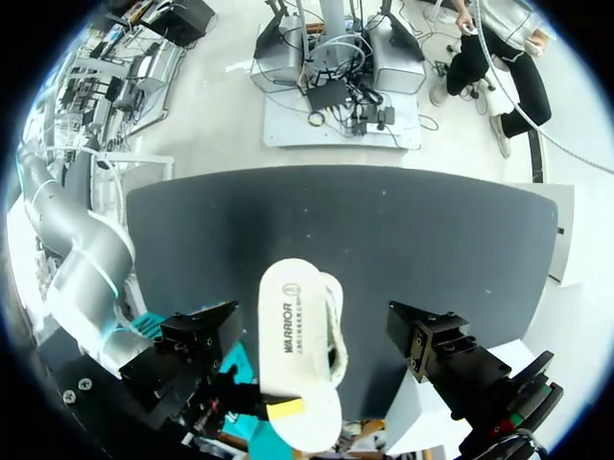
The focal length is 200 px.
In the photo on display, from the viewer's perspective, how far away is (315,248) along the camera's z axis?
1.076 feet

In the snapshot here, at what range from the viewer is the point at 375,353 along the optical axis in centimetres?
35.1

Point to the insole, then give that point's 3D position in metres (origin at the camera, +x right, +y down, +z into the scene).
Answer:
[292,335], at (-0.021, 0.096, 0.178)

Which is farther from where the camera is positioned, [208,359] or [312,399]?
[312,399]

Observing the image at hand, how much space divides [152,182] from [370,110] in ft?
4.804

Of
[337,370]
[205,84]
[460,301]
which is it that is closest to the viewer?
[337,370]

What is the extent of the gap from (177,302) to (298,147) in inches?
36.42

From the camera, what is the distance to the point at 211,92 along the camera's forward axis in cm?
102.0

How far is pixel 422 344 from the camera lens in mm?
65

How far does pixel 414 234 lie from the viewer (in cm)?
29.5

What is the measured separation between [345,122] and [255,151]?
21.00 inches

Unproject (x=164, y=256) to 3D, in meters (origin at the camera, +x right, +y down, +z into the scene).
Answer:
(-0.367, 0.049, 0.399)

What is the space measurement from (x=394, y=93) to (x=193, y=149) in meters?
1.295

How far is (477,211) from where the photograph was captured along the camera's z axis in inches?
10.47

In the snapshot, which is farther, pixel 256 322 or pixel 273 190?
pixel 256 322

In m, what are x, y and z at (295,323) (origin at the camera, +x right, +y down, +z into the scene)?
(-0.017, 0.083, 0.181)

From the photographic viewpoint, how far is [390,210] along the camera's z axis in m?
0.296

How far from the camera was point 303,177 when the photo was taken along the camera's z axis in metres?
0.309
